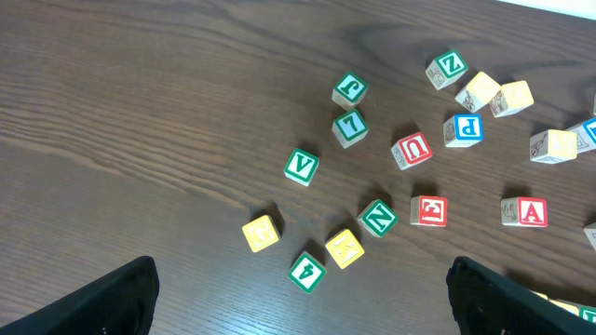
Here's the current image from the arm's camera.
the yellow block near 259,231 ahead of fingertips along the gripper's axis = 187 millimetres
the yellow block near 259,231 left/right from fingers = left 43 millimetres
the cube near 350,128 side-to-side offset relative to the gripper = right 56 millimetres
the cube near 350,128 ahead of fingertips along the gripper's axis = 253 millimetres
